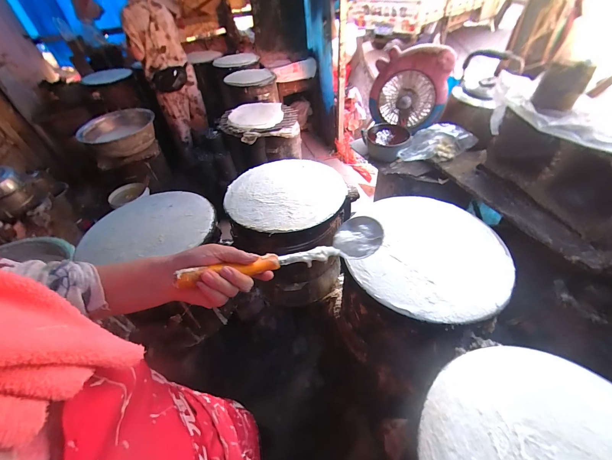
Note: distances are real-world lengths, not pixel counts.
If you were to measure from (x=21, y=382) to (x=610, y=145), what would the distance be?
90.7 cm

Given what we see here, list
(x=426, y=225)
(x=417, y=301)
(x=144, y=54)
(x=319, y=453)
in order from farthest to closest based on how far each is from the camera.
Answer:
1. (x=144, y=54)
2. (x=319, y=453)
3. (x=426, y=225)
4. (x=417, y=301)

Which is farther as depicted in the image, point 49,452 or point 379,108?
point 379,108

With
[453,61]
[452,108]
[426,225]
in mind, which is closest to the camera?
[426,225]

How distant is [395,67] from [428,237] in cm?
59.4

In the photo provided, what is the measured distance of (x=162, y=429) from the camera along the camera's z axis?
26.7 cm

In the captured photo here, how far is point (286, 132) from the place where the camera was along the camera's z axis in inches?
68.34

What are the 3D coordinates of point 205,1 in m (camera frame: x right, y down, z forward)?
(-0.753, -1.715, 2.056)

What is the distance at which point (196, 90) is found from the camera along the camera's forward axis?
206.4 centimetres

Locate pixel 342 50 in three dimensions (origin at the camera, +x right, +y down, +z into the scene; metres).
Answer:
(0.306, -1.489, 2.272)

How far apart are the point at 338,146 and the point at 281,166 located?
1816mm

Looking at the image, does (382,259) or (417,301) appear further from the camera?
(382,259)

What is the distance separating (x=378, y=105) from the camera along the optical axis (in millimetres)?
1013

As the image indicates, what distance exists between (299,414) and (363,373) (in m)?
0.329

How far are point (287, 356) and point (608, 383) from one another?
42.04 inches

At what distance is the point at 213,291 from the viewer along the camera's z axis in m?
0.345

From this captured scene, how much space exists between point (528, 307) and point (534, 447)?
693 mm

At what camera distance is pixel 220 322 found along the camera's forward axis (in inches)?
37.77

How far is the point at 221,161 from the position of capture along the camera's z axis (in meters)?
1.760

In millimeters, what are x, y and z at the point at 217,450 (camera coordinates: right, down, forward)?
(-122, 306, 380)

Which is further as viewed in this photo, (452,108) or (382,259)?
(452,108)

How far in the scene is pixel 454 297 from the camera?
1.843ft

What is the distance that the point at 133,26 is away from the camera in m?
1.810
